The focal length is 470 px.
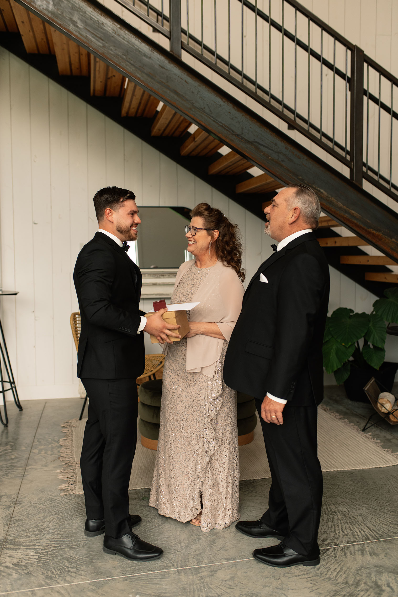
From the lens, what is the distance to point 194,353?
2.58 meters

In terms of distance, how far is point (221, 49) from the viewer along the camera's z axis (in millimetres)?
5152

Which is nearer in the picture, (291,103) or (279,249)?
(279,249)

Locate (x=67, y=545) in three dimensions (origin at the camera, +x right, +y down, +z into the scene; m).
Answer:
(-0.68, 1.28, 2.46)

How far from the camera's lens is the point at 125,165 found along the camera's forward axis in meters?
5.01

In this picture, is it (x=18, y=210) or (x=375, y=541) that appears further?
(x=18, y=210)

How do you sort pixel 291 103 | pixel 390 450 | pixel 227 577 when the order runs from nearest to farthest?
pixel 227 577 → pixel 390 450 → pixel 291 103

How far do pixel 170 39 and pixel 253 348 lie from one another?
232cm

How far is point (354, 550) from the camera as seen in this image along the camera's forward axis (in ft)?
7.95

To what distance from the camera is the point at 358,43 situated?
217 inches

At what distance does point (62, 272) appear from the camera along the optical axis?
4.98 metres

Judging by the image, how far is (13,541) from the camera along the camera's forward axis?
249cm

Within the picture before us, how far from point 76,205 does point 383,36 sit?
4080 millimetres

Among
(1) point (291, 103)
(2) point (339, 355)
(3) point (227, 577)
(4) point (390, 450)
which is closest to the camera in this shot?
(3) point (227, 577)

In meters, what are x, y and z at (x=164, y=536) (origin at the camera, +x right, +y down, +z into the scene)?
(-0.19, 1.28, 2.55)

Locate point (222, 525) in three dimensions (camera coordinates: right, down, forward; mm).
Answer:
(128, 1257, 2627)

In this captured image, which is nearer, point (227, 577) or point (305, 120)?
point (227, 577)

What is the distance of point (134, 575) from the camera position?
221cm

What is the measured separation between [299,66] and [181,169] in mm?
1853

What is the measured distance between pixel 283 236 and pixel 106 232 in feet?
2.89

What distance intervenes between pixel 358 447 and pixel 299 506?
1.79 m

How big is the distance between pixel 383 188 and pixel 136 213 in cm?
208

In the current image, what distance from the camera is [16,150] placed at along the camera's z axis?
479 cm
